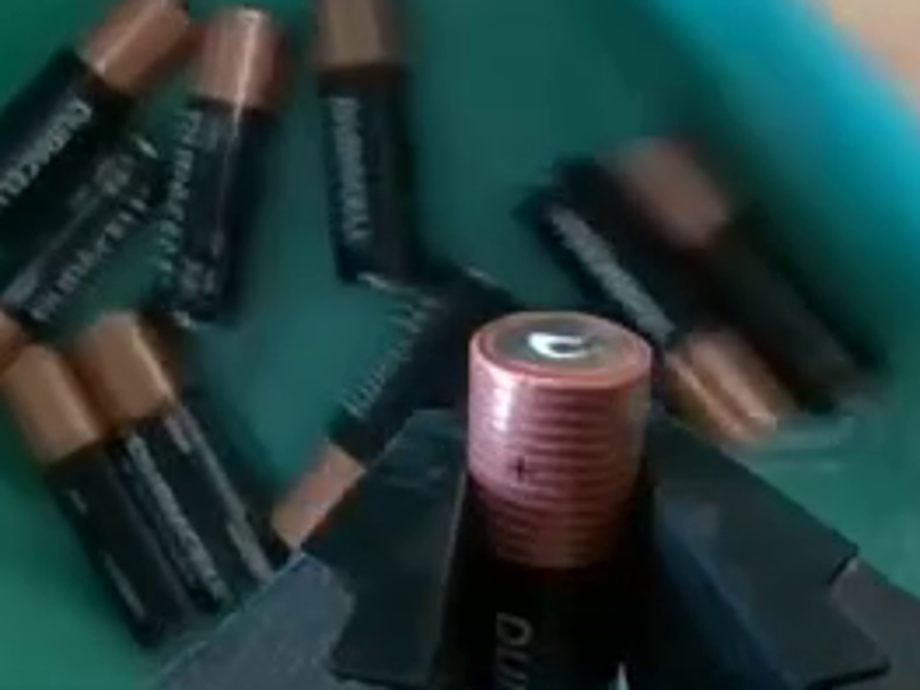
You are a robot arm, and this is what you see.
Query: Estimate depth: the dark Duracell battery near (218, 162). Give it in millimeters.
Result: 175 millimeters
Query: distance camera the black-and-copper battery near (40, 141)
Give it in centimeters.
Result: 18 centimeters
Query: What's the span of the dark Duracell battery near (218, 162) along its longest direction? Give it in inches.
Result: 2 inches
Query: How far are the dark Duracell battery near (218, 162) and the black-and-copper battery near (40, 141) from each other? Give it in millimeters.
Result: 29 millimeters
